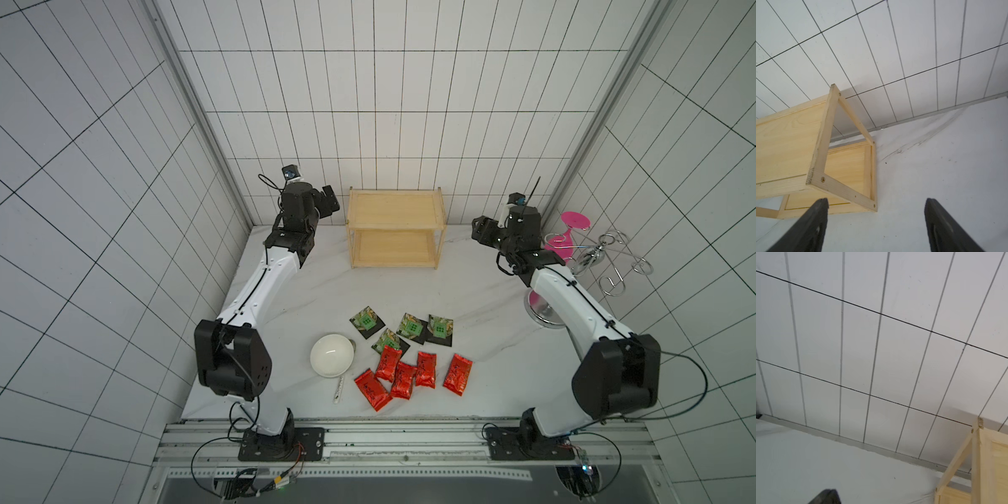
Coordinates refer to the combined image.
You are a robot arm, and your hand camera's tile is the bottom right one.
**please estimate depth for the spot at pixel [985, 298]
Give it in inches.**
Approx. 10.2 inches

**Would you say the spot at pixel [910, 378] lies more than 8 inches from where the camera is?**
Yes

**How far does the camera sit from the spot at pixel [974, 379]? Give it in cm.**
Approx. 33.1 centimetres

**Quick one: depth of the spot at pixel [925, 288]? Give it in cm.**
Approx. 27.9 centimetres

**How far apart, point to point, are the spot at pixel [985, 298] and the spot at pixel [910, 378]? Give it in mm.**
Approx. 172 millimetres

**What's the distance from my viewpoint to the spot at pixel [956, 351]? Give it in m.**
Approx. 0.314 metres

